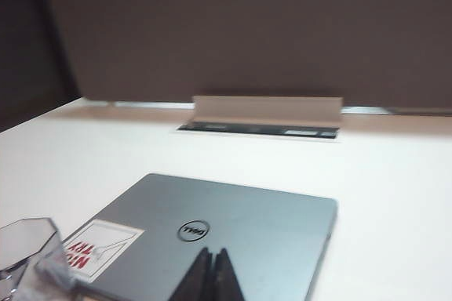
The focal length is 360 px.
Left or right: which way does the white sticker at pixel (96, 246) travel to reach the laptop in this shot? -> Right.
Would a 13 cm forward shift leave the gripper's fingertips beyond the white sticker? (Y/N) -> N.
